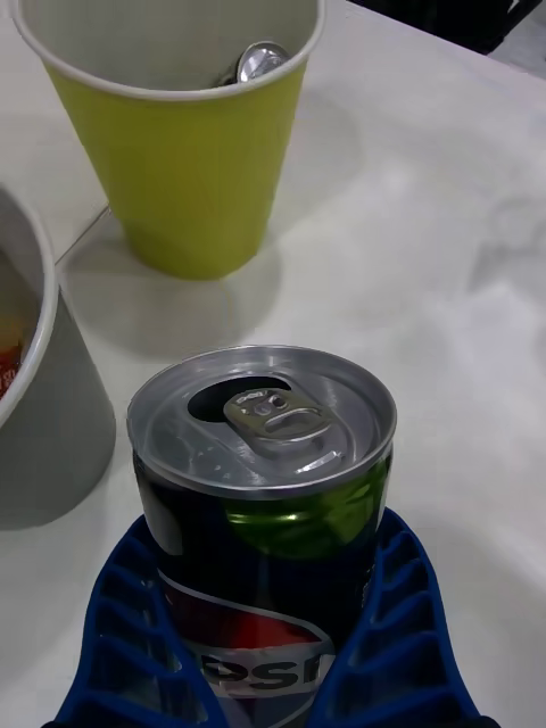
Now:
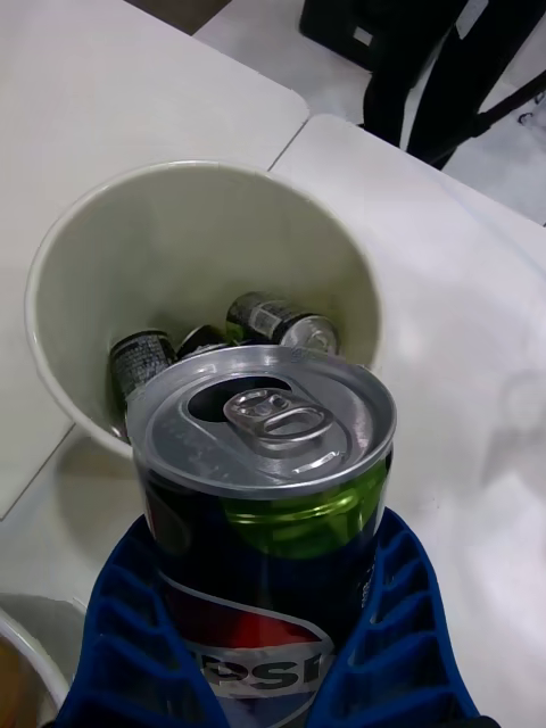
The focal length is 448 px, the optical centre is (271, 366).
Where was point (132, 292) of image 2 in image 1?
[120, 75]
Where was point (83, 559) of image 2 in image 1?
[87, 334]
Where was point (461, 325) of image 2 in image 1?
[450, 161]
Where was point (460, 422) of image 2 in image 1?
[447, 239]
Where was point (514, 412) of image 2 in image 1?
[505, 232]
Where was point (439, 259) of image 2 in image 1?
[429, 108]
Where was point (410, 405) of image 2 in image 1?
[396, 224]
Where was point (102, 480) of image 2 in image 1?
[105, 276]
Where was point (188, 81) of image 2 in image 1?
out of view
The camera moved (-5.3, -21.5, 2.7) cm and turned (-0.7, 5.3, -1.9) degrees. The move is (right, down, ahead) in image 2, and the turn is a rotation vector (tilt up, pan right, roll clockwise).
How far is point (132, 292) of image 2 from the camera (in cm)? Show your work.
Same point in image 1: (120, 75)
Lens distortion: small
With the camera's turn undone = (120, 75) rotated by (0.7, -5.3, 1.9) degrees = (81, 51)
Shift in y = 51 - 292 = -241 px
Pixels from centre = 51 - 366 = -315 px
Depth = (focal length * move down - pixels from centre * move ahead) / shift = (448 * (-21.5) - (-315) * 2.7) / (-241) = (-9632 - (-850.5)) / (-241) = -8781.5 / (-241) = 36.4 cm
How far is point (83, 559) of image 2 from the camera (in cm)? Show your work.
Same point in image 1: (87, 334)
Lens distortion: small
With the camera's turn undone = (87, 334) rotated by (0.7, -5.3, 1.9) degrees = (38, 320)
Shift in y = 320 - 559 = -239 px
Pixels from centre = 320 - 366 = -46 px
Depth = (focal length * move down - pixels from centre * move ahead) / shift = (448 * (-21.5) - (-46) * 2.7) / (-239) = (-9632 - (-124.2)) / (-239) = -9507.8 / (-239) = 39.8 cm
